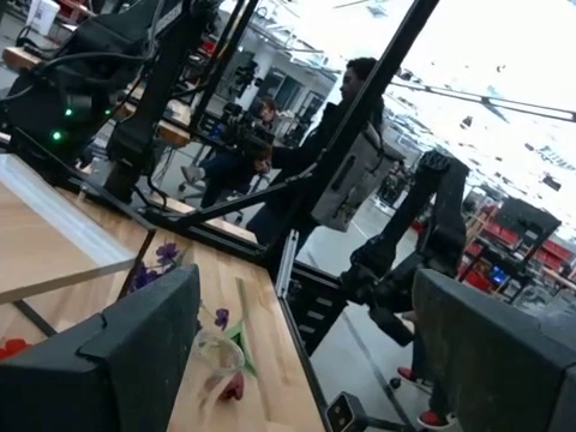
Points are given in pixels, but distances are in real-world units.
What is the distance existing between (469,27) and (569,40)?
87.1 cm

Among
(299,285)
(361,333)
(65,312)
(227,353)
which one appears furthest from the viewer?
(361,333)

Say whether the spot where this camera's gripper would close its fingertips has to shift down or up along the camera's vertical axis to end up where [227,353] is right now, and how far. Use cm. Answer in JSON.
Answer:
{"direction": "down", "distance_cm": 9.7}

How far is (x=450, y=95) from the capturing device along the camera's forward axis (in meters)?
3.994

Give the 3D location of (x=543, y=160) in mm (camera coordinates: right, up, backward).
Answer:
(2343, 513, -3622)

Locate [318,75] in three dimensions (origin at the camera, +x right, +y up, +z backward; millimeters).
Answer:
(326, 1522, -4215)

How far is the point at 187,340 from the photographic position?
95mm

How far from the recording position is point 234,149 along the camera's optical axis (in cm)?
217.0

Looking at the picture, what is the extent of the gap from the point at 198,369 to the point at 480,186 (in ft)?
13.592

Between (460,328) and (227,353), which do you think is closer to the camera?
(460,328)

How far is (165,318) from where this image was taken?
0.079 meters

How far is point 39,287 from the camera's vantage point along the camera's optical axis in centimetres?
27.0

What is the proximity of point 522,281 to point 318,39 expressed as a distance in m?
3.102

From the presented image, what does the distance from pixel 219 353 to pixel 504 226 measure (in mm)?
3649

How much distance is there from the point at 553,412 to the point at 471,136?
14.343 feet

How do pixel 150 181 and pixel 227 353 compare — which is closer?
pixel 227 353

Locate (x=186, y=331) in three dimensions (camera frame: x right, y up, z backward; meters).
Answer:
(-0.025, -0.028, -0.093)

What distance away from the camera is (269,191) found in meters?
0.827

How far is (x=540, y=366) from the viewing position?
6.4 centimetres

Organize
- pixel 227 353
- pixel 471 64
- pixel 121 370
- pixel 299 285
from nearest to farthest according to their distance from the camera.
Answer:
pixel 121 370 → pixel 227 353 → pixel 299 285 → pixel 471 64

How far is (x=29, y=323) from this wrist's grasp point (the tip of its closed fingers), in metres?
0.438

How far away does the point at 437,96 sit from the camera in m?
4.064

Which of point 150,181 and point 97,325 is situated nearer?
point 97,325

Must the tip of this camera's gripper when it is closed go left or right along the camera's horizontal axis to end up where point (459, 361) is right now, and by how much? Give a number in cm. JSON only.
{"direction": "right", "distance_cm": 3.1}

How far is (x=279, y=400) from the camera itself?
0.521 meters

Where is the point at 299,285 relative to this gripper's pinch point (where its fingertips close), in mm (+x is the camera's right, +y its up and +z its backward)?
(19, -144, -813)

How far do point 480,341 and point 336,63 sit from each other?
4.440 metres
